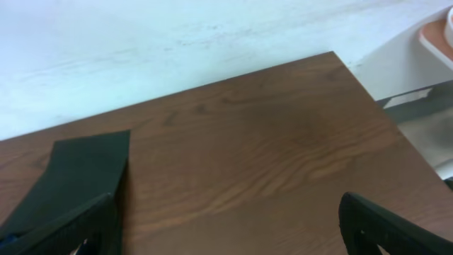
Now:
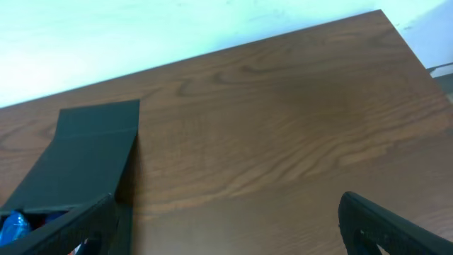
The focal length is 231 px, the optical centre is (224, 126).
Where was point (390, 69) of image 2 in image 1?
[344, 97]
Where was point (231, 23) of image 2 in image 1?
[211, 63]
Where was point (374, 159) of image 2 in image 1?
[337, 173]
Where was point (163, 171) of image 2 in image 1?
[151, 193]
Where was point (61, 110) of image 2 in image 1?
[55, 142]
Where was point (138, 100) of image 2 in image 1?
[129, 131]
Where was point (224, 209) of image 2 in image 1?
[209, 224]
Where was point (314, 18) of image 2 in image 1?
[280, 58]
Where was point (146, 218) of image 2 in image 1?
[135, 238]
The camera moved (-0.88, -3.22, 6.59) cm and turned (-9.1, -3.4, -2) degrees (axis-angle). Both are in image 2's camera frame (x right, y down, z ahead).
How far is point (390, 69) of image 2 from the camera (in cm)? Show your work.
In image 1: (344, 97)
Lens distortion: small
Without the rotation = (344, 97) rotated by (9.1, 3.4, 2) degrees = (368, 62)
Shift in x = 368 − 390 = -22 px
Pixels from centre = 368 − 224 = 144 px
Depth = (focal length × move right − pixels from centre × move ahead) ÷ shift = (231 × (-0.88) − 144 × 6.59) ÷ (-22) = (-203.28 − 948.96) ÷ (-22) = -1152.24 ÷ (-22) = 52.4 cm
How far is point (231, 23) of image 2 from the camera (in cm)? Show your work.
In image 1: (211, 63)
Lens distortion: small
Without the rotation = (211, 63) rotated by (9.1, 3.4, 2) degrees = (227, 21)
Shift in x = 227 − 231 = -4 px, too small to triangulate
Depth ≈ 54.1 cm
